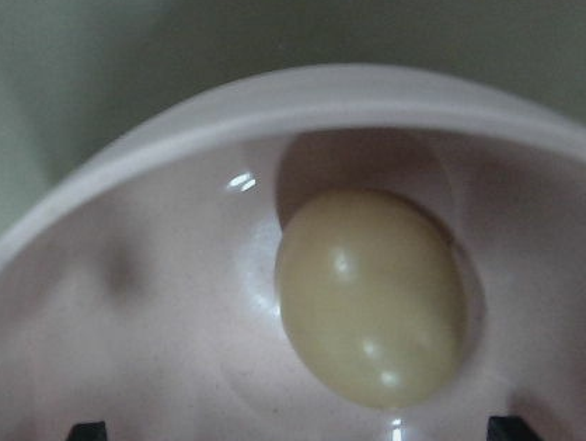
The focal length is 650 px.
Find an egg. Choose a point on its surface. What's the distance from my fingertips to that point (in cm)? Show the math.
Where the fingertips would meet: pixel (292, 440), depth ≈ 16.0 cm
Egg: pixel (368, 274), depth ≈ 14.2 cm
Ahead = object depth − fingertip depth = 14.2 − 16.0 = -1.8 cm
Right of the fingertips ≈ 1.5 cm
Down from the fingertips ≈ -4.3 cm
Distance = √(ahead² + right² + down²) = √((-1.8)² + 1.5² + (-4.3)²) = 4.9 cm
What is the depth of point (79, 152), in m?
0.164
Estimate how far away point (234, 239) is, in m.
0.170
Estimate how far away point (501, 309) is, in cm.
16.6
